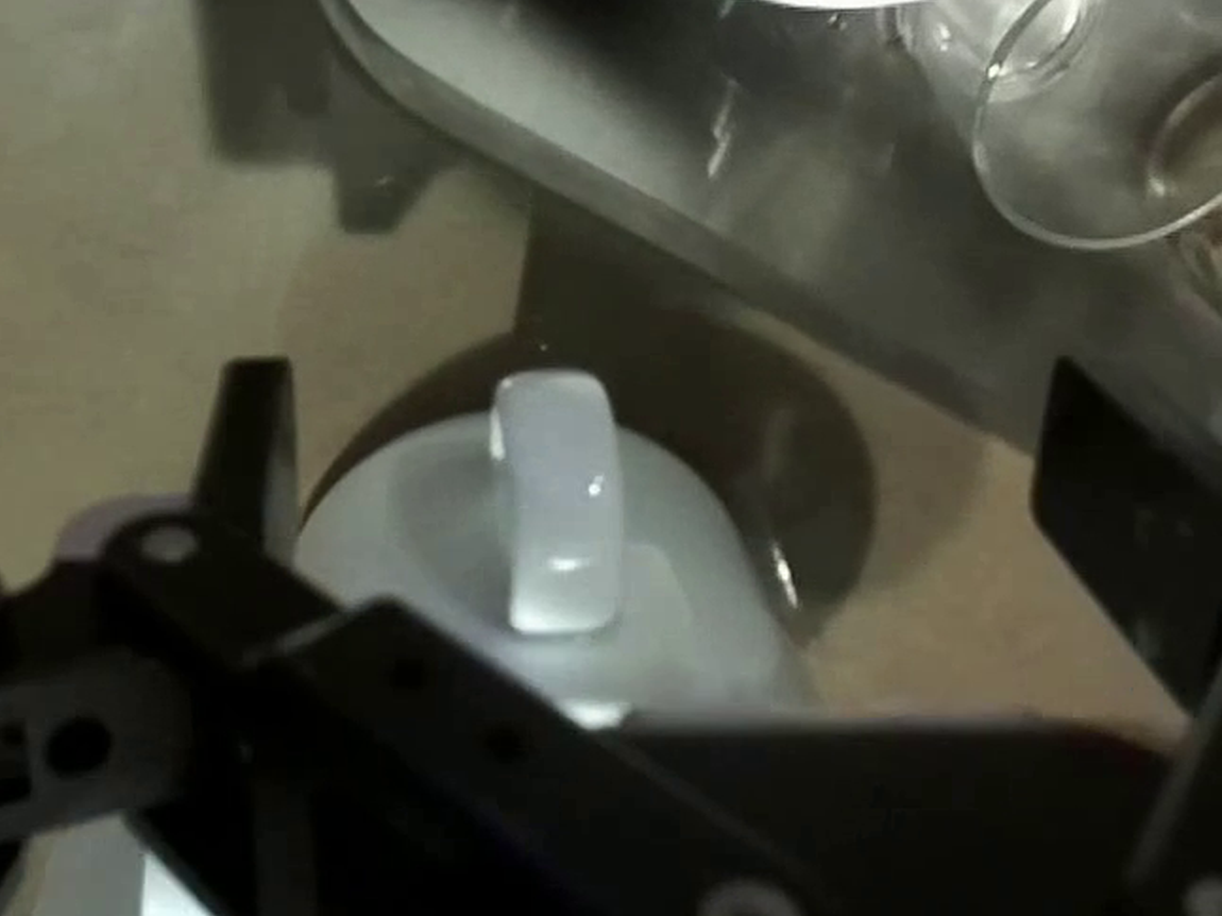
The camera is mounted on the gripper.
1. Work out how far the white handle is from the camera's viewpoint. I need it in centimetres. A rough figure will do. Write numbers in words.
Sixteen centimetres
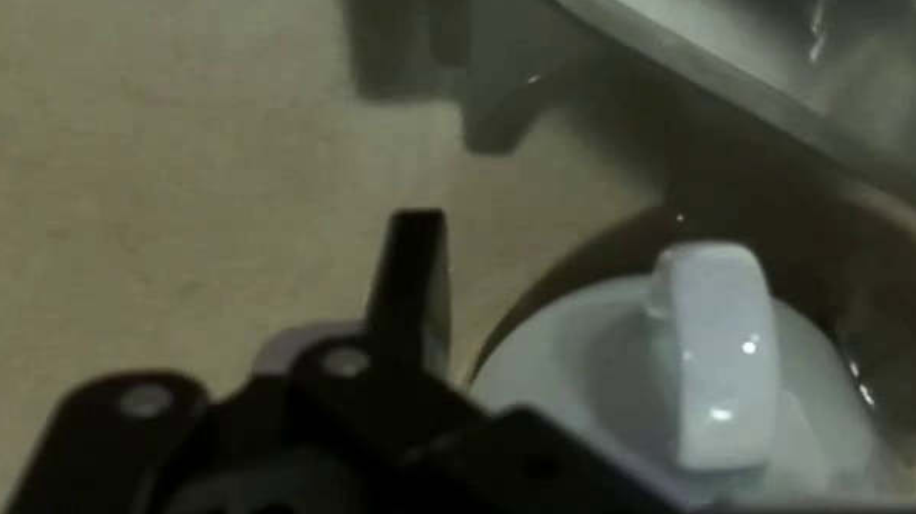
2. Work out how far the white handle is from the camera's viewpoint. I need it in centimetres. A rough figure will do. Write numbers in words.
Fourteen centimetres
